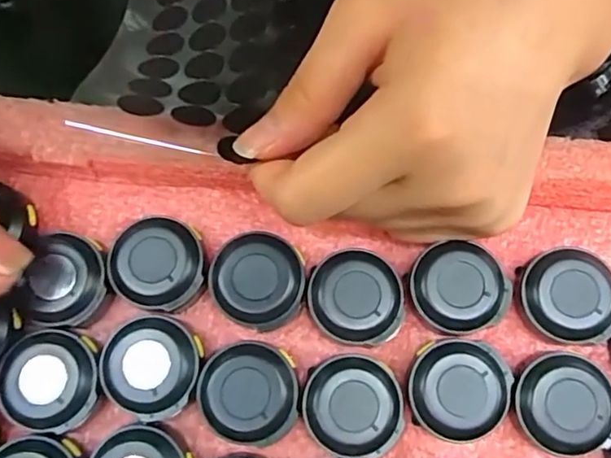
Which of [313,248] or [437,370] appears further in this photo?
[313,248]

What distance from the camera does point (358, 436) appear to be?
166mm

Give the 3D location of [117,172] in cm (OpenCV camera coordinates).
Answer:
(-6.2, -1.9, 19.3)

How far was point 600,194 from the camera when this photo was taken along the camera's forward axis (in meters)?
0.187

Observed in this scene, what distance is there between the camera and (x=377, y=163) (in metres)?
0.140

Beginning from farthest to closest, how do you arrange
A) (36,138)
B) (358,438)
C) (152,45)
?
(152,45) > (36,138) > (358,438)

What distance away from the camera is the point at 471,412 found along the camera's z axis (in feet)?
0.541

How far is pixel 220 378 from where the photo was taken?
0.558 ft

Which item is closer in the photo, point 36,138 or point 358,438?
point 358,438

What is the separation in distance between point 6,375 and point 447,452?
5.24 inches

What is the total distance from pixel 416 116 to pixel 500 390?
0.283 ft

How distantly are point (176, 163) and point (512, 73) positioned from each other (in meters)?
0.105

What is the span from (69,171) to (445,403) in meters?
0.141

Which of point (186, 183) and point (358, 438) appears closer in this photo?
point (358, 438)

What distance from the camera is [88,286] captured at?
0.179 metres

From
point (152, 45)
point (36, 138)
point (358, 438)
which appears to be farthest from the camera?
point (152, 45)

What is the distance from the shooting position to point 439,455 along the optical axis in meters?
0.174

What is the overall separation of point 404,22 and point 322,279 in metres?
0.077

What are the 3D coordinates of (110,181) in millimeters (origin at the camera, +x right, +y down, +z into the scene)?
(-66, -16, 197)

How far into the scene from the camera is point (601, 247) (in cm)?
18.9

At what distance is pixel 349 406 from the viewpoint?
0.168 metres

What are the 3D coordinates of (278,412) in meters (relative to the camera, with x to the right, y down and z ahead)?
(-0.008, 0.053, 0.168)

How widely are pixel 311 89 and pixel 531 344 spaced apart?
0.345ft
